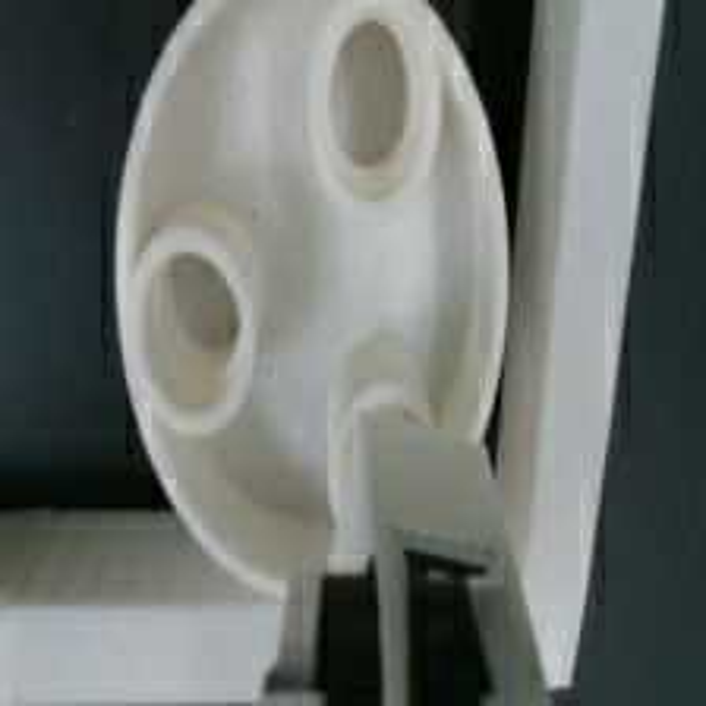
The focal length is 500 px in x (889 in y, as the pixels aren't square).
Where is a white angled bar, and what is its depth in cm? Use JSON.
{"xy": [590, 70], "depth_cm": 12.1}
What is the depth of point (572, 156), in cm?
12.5
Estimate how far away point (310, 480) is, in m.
0.165
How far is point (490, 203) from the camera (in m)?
0.142
